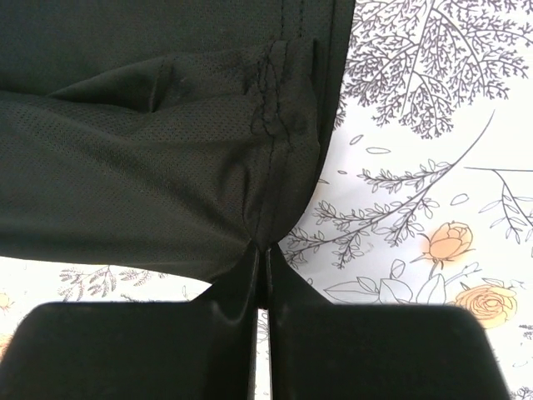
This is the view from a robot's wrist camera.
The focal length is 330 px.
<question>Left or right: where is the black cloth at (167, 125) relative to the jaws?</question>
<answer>left</answer>
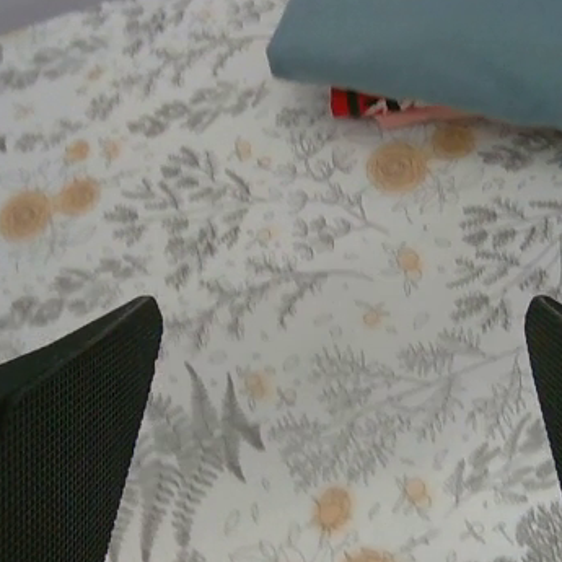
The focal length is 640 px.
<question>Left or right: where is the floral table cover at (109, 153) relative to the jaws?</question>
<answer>left</answer>
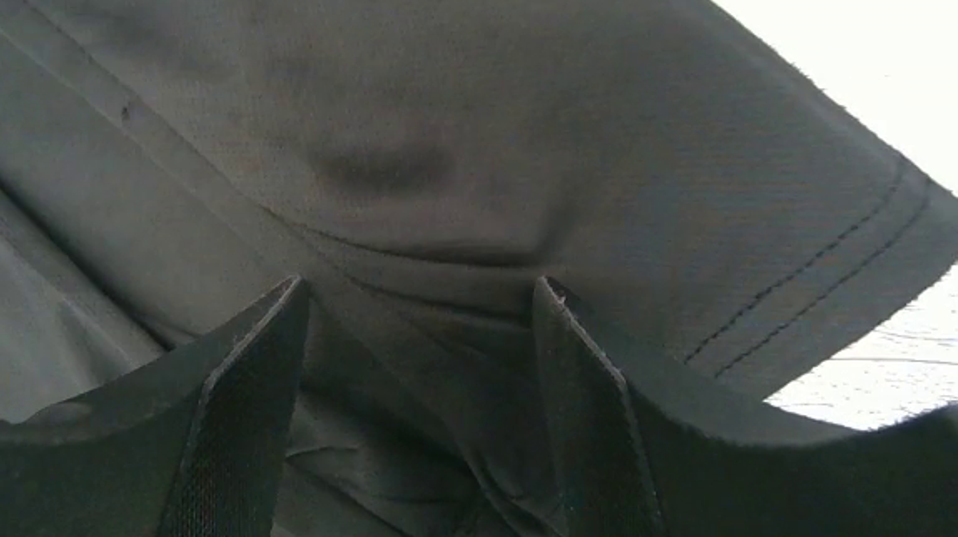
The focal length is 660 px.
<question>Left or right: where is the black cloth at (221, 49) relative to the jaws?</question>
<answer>left</answer>
